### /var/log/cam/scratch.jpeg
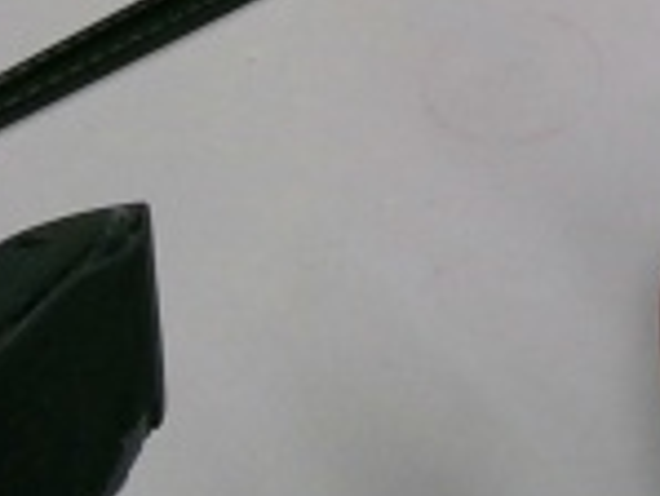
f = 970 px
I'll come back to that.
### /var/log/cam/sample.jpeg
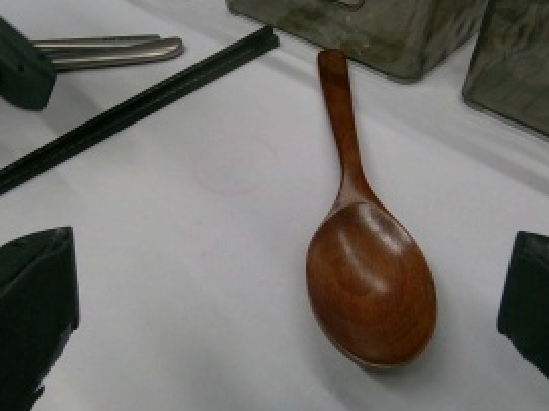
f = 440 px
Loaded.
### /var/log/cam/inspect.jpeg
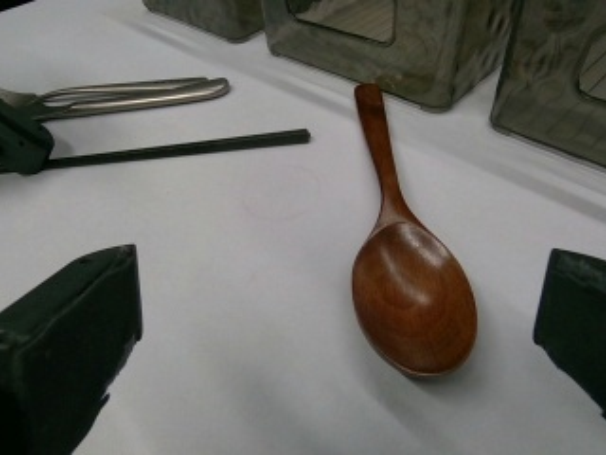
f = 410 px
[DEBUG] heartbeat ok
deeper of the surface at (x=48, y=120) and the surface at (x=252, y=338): the surface at (x=48, y=120)
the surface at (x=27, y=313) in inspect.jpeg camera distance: 6 cm
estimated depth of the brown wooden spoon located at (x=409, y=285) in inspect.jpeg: 14 cm
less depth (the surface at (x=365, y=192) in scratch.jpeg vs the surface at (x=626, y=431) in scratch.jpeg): the surface at (x=626, y=431) in scratch.jpeg
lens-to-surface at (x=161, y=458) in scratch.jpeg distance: 17 cm
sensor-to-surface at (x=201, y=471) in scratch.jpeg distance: 17 cm
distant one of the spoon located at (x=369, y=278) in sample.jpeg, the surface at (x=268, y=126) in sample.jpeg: the surface at (x=268, y=126) in sample.jpeg
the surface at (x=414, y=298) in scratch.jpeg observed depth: 17 cm
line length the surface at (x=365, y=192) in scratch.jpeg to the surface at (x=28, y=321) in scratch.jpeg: 12 cm
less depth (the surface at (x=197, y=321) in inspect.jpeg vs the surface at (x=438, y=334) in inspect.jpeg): the surface at (x=438, y=334) in inspect.jpeg
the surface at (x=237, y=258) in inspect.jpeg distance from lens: 18 cm
